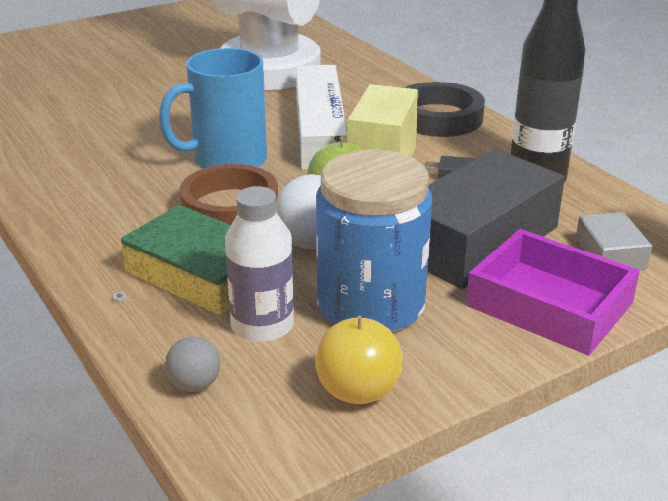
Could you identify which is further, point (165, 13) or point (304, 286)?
point (165, 13)

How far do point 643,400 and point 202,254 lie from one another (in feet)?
3.801

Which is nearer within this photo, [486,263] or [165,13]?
[486,263]

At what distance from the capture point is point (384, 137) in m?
0.938

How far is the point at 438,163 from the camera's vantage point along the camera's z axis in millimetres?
985

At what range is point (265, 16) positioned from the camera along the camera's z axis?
1139 millimetres

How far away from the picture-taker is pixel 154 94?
3.800ft

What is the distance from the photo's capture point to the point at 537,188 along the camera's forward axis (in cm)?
84.4

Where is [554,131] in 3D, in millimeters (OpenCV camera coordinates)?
(216, -116, 928)

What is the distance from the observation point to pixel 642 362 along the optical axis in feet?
5.867

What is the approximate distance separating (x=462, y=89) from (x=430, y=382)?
503 millimetres

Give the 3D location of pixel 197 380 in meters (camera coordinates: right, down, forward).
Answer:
(-0.098, 0.093, 0.678)

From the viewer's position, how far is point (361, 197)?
690mm

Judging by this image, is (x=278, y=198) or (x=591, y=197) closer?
(x=278, y=198)

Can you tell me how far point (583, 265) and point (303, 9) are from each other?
52.0 centimetres

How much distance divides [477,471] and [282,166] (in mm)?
768

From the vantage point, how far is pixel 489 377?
28.04 inches
